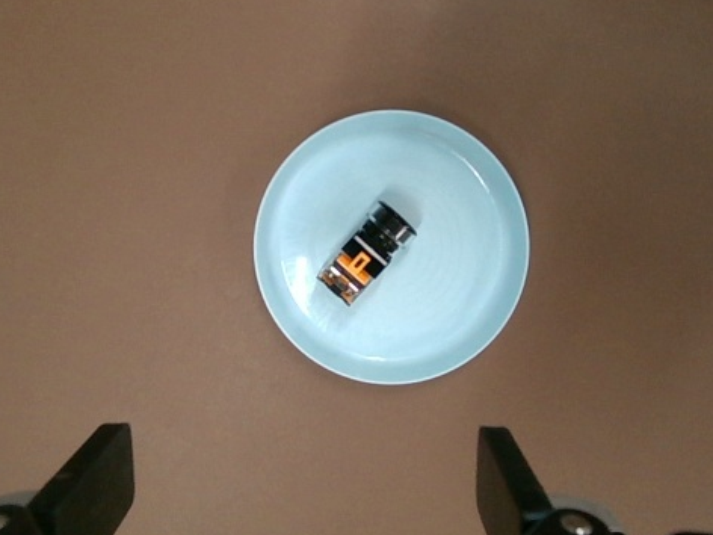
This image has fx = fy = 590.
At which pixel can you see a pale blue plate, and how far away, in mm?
column 461, row 201, 398 mm

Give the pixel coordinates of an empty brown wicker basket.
can't see any empty brown wicker basket

